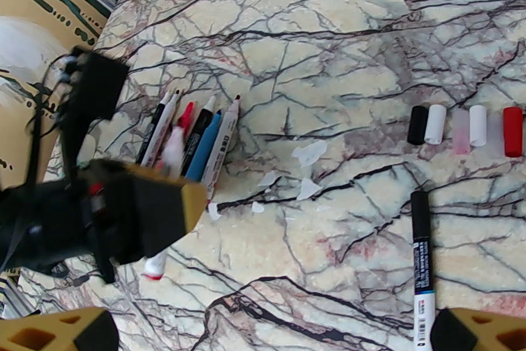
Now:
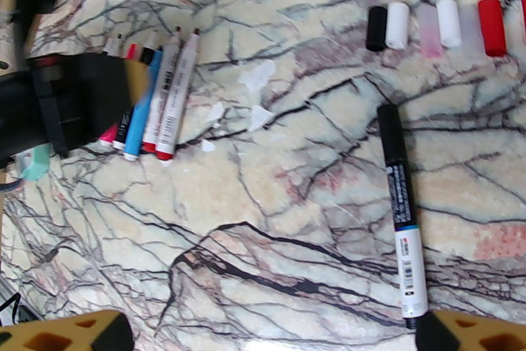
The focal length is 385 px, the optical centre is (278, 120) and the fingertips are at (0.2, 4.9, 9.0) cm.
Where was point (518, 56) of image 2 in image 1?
out of view
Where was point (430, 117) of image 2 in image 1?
[453, 204]
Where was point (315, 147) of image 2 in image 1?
[354, 220]
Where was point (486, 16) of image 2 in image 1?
[509, 122]
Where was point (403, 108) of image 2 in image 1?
[432, 195]
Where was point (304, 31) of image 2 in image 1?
[354, 118]
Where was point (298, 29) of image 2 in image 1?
[349, 116]
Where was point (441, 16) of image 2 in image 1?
[472, 120]
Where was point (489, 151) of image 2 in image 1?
[498, 235]
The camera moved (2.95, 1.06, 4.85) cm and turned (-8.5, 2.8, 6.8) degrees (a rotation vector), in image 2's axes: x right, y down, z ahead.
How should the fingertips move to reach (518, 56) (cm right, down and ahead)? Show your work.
Match in image 1: out of view, so can't triangulate
Estimated depth ≈ 21.1 cm
Right of the camera ≈ 15.9 cm
Down from the camera ≈ -4.2 cm
Offset = (right, down, depth) - fingertips = (15.9, -4.2, 21.1) - (0.2, 4.9, 9.0) = (15.7, -9.1, 12.1) cm
Between the fingers? no
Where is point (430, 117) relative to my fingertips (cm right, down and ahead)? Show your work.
Match in image 1: (453, 204)
Lens distortion: small
With the camera's turn undone = (453, 204) rotated by (8.5, -2.8, -6.8) degrees = (433, 125)
Disparity in y = 125 - 117 = 8 px, too small to triangulate
Estimated depth ≈ 23.6 cm
Right of the camera ≈ 10.0 cm
Down from the camera ≈ -0.2 cm
Offset = (right, down, depth) - fingertips = (10.0, -0.2, 23.6) - (0.2, 4.9, 9.0) = (9.8, -5.1, 14.6) cm
Between the fingers? no
